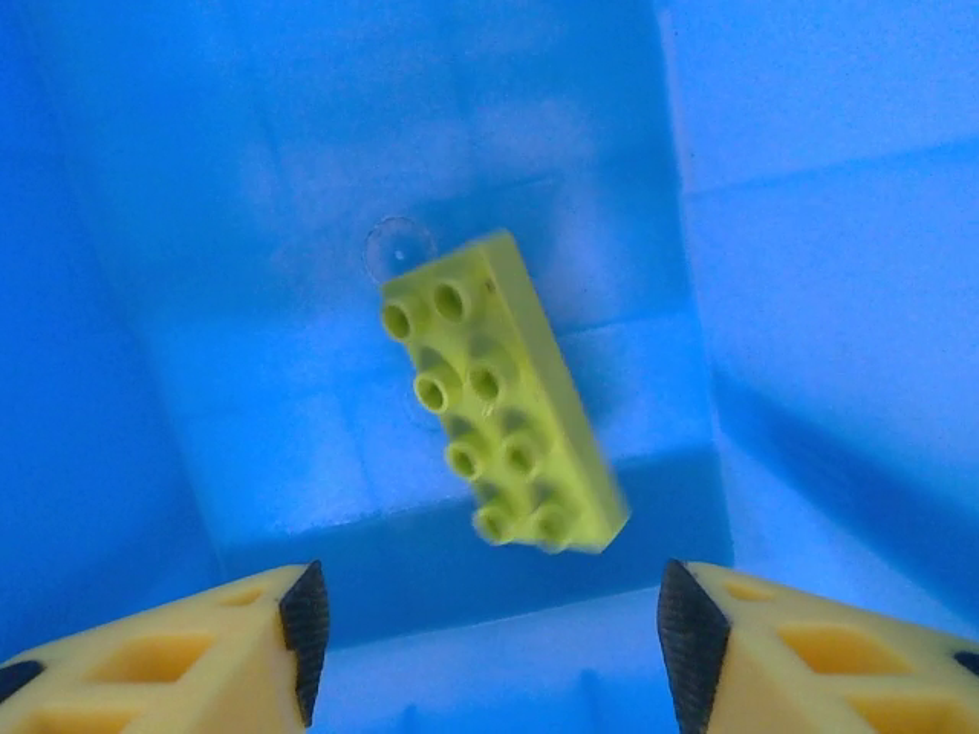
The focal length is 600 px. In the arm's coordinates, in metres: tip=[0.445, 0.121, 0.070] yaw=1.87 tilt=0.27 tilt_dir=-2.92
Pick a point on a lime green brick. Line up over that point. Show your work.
Lime green brick: at (502, 390)
Spot straight below the gripper: (487, 505)
Offset right in the picture ≈ 0.004 m
Offset up in the picture ≈ 0.026 m
Picture right, in the arm's axes = (cos(yaw), sin(yaw)) = (cos(1.87), sin(1.87)) = (-0.295, 0.956)
Picture up, in the arm's axes = (-sin(yaw), cos(yaw)) = (-0.956, -0.295)
Move = offset right * picture right + offset up * picture up = 0.004 * (-0.295, 0.956) + 0.026 * (-0.956, -0.295) = (-0.026, -0.004) m
Goal = tip + move = (0.445, 0.121) + (-0.026, -0.004) = (0.419, 0.117) m
Distance to move = sqrt((-0.026)^2 + (-0.004)^2) = 0.026 m
Already lined up (within 0.02 m)? 0.026 >= 0.02, so no
